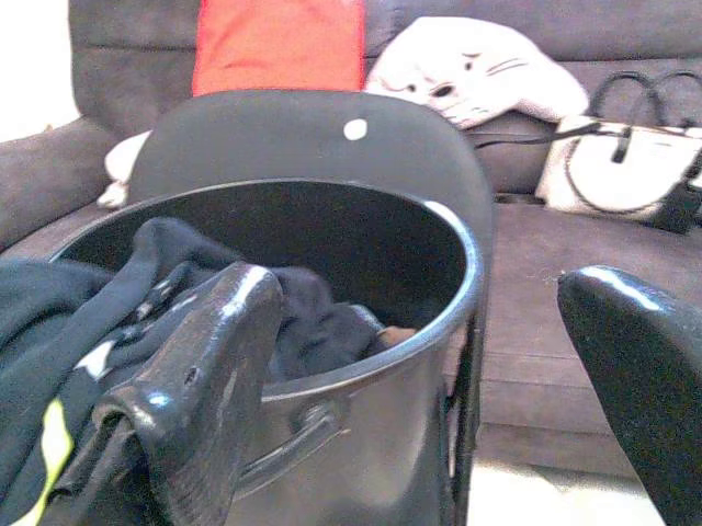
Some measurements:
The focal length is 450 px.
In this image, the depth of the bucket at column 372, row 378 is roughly 0.21m.
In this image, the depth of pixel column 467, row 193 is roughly 0.47m.
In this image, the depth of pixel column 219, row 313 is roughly 0.08m.
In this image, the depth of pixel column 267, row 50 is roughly 0.95m.
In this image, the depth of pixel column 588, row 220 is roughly 0.85m.
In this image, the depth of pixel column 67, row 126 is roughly 1.10m.
